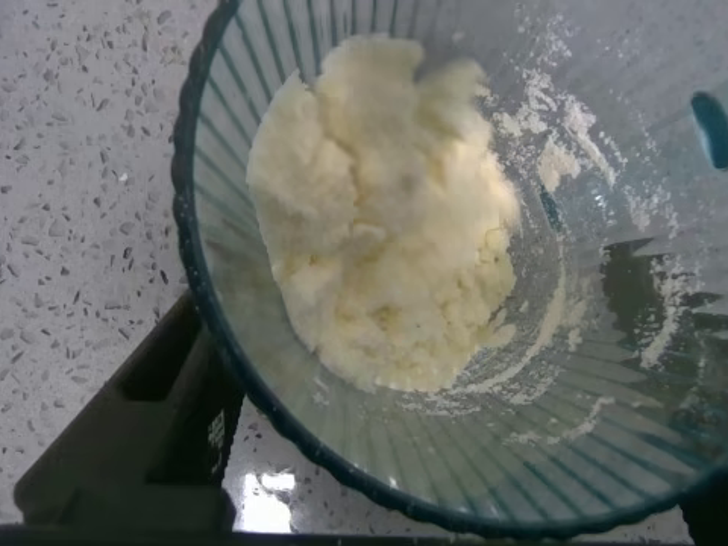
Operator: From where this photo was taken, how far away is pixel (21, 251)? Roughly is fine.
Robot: 6 in
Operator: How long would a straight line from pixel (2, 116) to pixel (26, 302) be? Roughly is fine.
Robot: 2 in
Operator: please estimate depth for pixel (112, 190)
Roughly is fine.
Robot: 6 in
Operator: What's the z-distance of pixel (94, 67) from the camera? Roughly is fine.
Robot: 6 in
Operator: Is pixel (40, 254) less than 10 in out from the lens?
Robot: yes
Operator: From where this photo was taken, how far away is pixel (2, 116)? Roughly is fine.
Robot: 6 in
